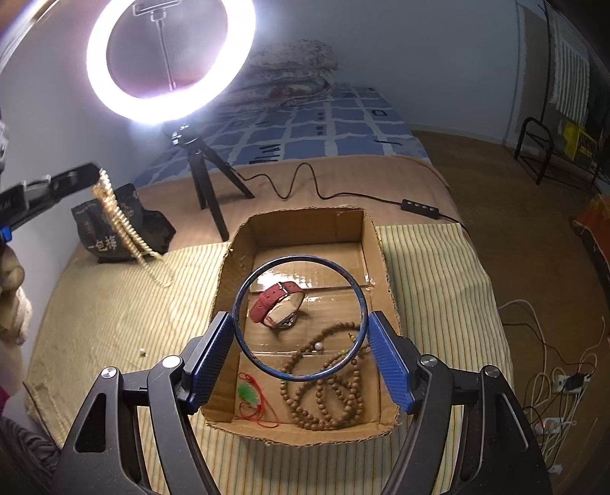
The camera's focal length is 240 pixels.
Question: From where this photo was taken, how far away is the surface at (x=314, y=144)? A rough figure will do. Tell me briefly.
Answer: Roughly 60 centimeters from the viewpoint.

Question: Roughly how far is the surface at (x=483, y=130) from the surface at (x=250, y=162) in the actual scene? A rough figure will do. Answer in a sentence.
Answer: They're about 173 centimeters apart.

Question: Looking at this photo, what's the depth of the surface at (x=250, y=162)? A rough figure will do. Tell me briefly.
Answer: Around 58 centimeters.

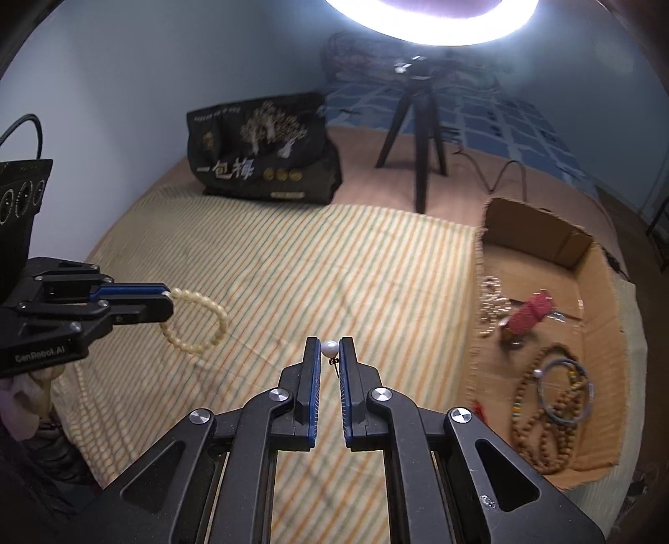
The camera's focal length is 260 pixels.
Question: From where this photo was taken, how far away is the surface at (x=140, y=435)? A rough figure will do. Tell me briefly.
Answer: Roughly 17 centimeters from the viewpoint.

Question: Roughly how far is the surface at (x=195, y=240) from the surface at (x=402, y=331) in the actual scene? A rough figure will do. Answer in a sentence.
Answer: They're about 29 centimeters apart.

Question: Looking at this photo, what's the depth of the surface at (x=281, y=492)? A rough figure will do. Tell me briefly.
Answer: Around 15 centimeters.

